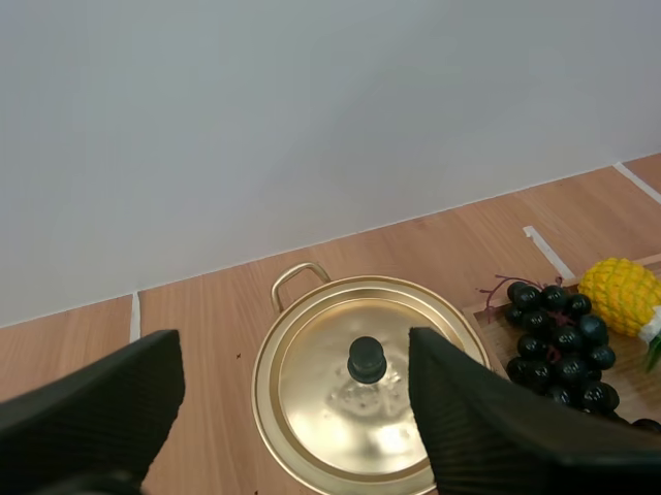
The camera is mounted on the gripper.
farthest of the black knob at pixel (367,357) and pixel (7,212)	Pixel (7,212).
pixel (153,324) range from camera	42.6 centimetres.
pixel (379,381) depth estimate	28.3 centimetres.
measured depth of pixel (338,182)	42.2 centimetres.
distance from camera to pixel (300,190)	41.6 centimetres.
